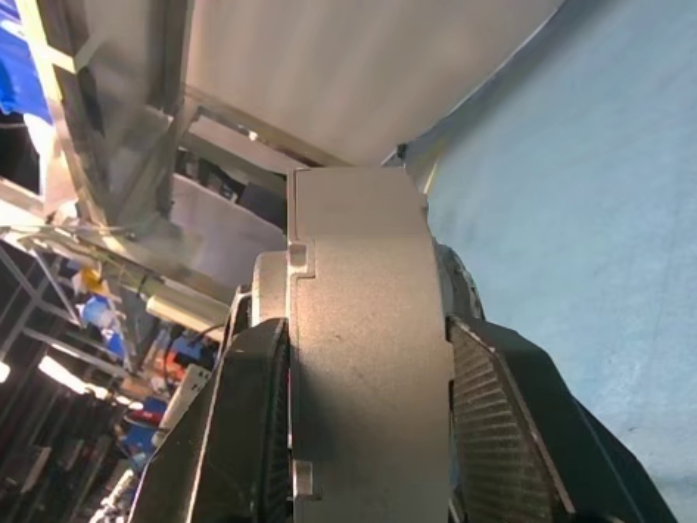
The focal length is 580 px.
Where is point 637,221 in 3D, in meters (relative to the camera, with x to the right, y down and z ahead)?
(0.173, -0.024, 0.362)

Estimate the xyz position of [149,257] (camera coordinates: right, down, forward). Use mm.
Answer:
(-348, -8, 990)

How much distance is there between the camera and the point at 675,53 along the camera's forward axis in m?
0.41

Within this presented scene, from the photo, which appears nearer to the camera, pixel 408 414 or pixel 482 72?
pixel 408 414

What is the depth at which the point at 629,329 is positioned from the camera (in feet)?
1.05

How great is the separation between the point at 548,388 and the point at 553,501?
0.01 m

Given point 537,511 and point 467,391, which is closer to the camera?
point 537,511

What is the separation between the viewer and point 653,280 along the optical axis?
0.32m

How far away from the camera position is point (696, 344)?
0.28 metres

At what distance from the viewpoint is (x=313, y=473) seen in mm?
90

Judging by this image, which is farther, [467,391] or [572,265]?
[572,265]

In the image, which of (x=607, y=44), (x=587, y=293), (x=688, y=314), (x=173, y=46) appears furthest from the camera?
(x=173, y=46)

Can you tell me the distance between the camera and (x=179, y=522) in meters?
0.06

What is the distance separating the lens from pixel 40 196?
87.9 cm

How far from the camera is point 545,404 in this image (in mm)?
72

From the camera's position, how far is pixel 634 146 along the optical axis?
15.93 inches

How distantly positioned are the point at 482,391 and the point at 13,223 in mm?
981

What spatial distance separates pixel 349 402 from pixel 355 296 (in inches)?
0.68

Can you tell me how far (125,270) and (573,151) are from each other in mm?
797

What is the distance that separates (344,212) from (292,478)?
48 millimetres

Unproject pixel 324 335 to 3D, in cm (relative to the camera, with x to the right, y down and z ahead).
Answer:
(-0.4, 1.2, 9.4)

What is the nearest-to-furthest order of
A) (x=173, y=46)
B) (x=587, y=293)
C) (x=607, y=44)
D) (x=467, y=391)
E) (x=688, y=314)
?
(x=467, y=391)
(x=688, y=314)
(x=587, y=293)
(x=607, y=44)
(x=173, y=46)
